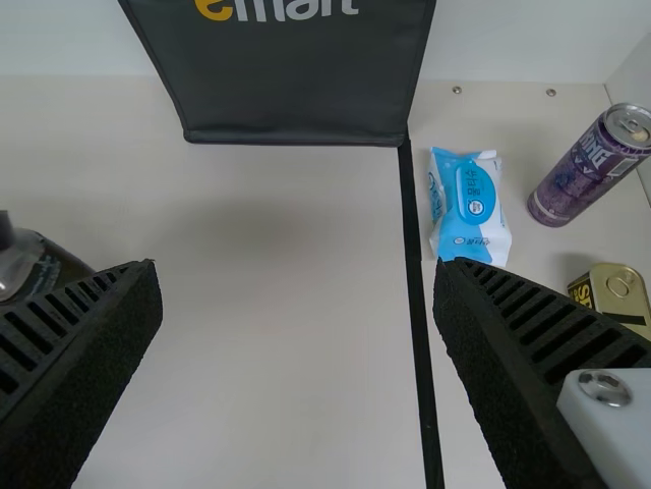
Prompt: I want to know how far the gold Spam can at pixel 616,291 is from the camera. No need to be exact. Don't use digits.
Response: four hundred twelve millimetres

